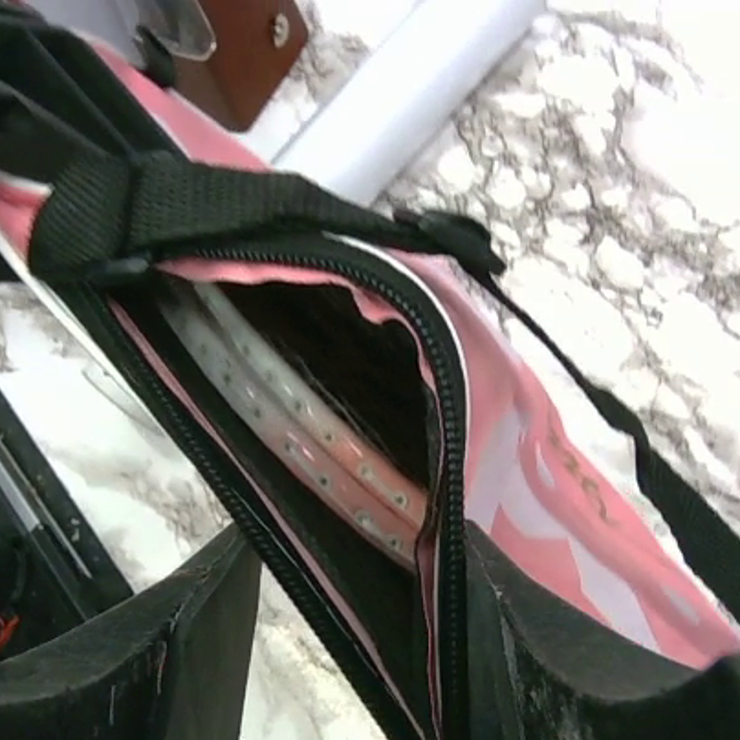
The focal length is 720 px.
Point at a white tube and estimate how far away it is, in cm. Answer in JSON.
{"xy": [403, 96], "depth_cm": 46.2}
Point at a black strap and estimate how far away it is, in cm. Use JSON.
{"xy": [118, 215], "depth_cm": 12.9}
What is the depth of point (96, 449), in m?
0.50
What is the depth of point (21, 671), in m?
0.08
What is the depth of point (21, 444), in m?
0.52
